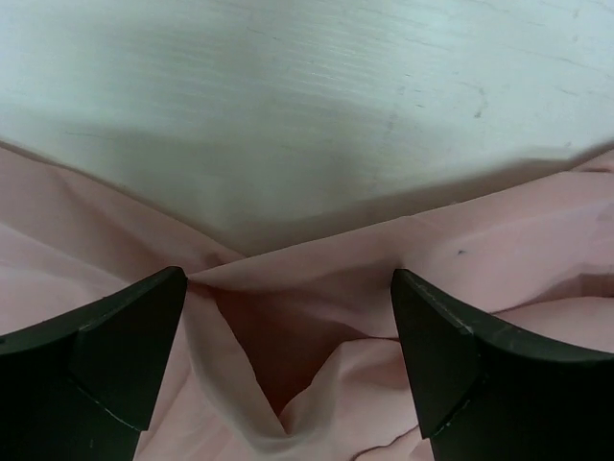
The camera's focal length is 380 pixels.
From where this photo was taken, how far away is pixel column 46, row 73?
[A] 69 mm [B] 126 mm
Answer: [B] 126 mm
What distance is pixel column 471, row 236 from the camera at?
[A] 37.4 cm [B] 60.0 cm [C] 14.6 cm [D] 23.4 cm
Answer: [C] 14.6 cm
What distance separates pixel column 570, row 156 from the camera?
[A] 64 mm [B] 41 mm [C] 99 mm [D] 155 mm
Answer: [D] 155 mm
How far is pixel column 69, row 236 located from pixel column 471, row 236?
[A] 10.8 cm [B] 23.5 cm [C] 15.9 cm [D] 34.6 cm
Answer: [C] 15.9 cm
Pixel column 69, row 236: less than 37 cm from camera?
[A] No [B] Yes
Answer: [B] Yes
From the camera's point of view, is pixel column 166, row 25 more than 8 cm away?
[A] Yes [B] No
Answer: [A] Yes
